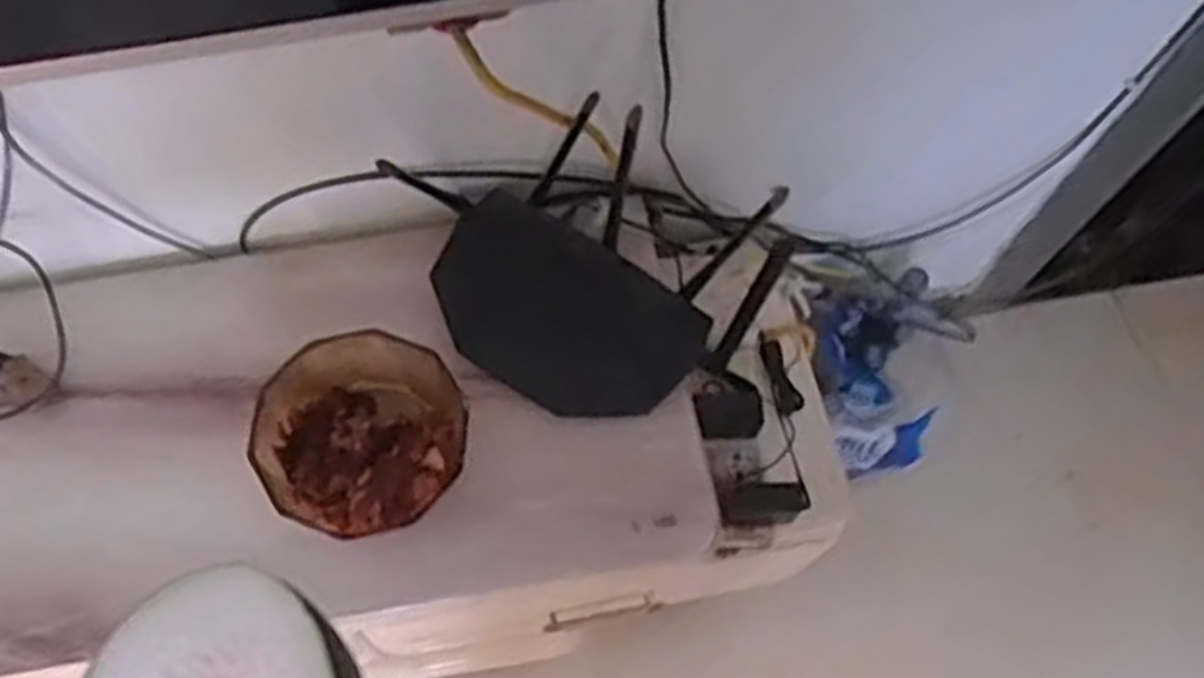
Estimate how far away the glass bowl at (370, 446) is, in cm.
82.1
